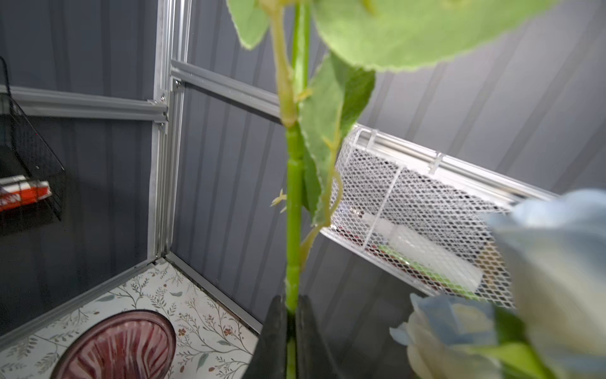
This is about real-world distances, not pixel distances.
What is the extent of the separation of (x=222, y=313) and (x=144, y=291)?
7.21 inches

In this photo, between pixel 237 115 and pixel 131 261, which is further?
pixel 131 261

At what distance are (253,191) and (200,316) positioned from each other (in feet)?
0.966

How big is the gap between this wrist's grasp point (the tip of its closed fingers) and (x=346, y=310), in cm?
36.1

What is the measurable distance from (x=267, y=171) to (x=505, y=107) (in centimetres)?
34.7

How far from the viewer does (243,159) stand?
0.438 metres

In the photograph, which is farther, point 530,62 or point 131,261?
point 131,261

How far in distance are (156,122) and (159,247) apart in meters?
0.332

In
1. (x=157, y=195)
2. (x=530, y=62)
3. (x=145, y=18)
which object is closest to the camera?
(x=530, y=62)

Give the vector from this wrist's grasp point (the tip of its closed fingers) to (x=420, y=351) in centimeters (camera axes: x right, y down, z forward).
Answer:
(7.1, 3.7, 2.5)

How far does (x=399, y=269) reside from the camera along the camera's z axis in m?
0.228

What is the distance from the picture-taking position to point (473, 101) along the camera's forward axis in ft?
0.832

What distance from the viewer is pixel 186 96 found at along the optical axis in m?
0.476

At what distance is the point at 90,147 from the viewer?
1.304 feet

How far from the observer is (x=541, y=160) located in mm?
235

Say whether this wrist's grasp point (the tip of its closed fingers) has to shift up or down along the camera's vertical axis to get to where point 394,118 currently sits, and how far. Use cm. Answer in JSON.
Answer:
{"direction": "up", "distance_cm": 13.7}

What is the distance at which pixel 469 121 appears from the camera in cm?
25.8

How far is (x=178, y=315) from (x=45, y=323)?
8.56 inches

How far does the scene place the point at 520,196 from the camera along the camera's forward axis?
0.240m

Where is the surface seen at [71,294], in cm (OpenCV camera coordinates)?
(-49.5, 22.6, 47.1)

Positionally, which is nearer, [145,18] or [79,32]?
[79,32]

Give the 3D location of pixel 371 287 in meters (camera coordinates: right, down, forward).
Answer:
(0.135, 0.165, 0.368)

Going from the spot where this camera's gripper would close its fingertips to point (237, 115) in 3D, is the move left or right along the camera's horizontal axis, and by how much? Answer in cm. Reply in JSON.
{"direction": "left", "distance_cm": 11.2}

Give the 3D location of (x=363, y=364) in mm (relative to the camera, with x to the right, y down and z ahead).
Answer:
(134, 318, 404)

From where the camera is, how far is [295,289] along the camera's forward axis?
3.15 inches

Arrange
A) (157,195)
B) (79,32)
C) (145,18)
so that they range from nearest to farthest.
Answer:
(79,32) < (145,18) < (157,195)

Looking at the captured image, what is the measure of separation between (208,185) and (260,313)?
1.015 feet
